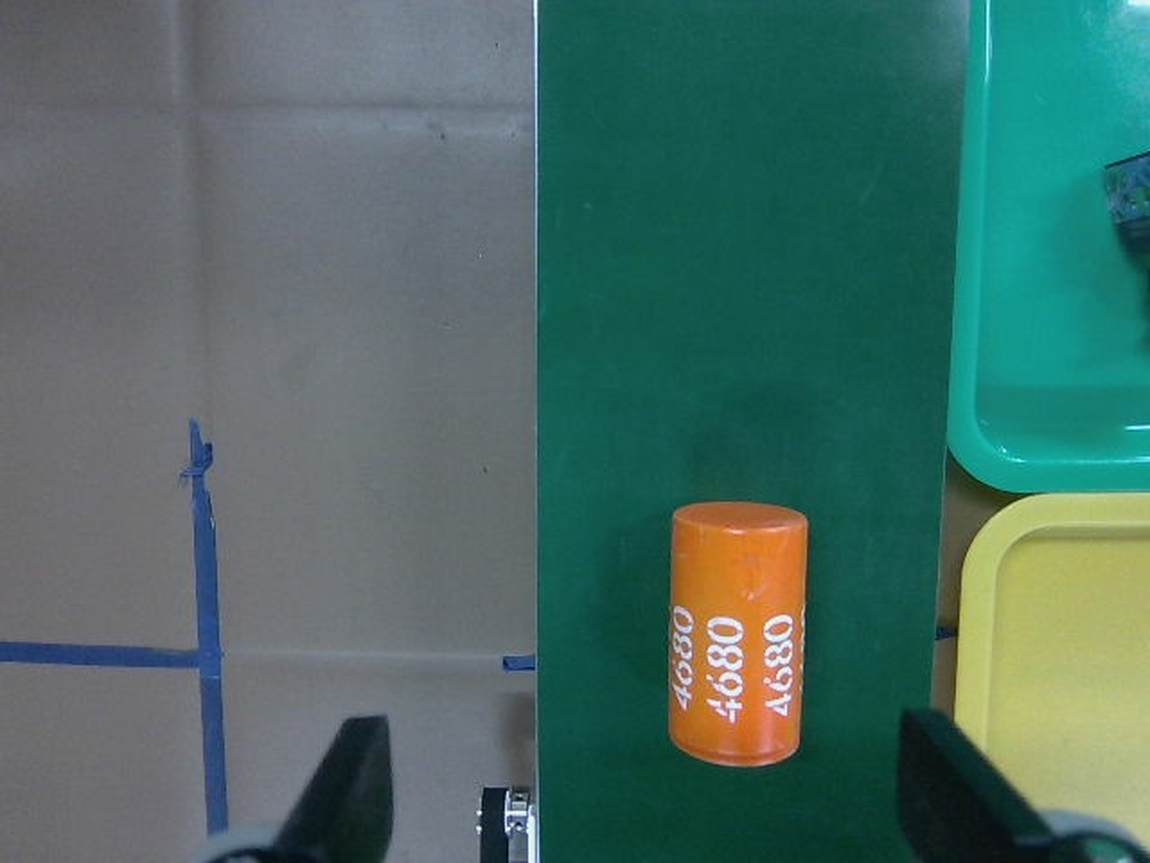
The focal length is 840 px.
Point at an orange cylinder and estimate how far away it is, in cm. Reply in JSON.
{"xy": [737, 628], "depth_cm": 27.1}
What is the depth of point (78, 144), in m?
0.36
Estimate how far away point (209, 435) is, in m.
0.38
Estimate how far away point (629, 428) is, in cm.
30.1
